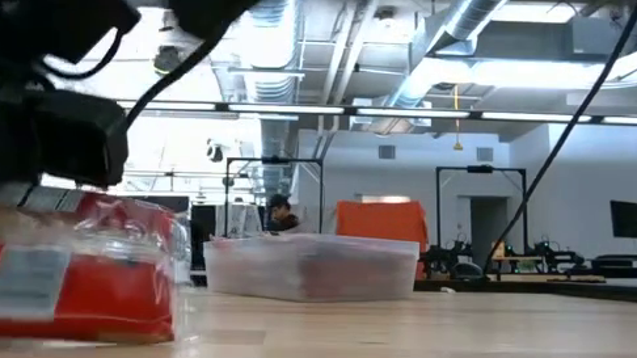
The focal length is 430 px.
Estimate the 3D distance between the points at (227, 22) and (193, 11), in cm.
1.5
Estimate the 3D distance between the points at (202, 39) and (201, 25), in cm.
0.7
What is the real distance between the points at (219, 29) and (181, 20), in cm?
1.4
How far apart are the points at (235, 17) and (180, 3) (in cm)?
1.9
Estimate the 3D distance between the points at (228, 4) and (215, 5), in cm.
0.8
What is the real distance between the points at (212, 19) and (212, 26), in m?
0.004
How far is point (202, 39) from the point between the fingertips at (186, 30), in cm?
0.6
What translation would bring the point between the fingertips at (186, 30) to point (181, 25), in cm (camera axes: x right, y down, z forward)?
0.0, 0.1, -0.6
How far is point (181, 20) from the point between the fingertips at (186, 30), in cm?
0.6
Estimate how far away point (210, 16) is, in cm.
13.3
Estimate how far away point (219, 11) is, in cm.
13.3
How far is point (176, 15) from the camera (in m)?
0.132
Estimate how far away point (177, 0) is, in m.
0.131
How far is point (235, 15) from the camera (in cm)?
14.1
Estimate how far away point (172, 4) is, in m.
0.132
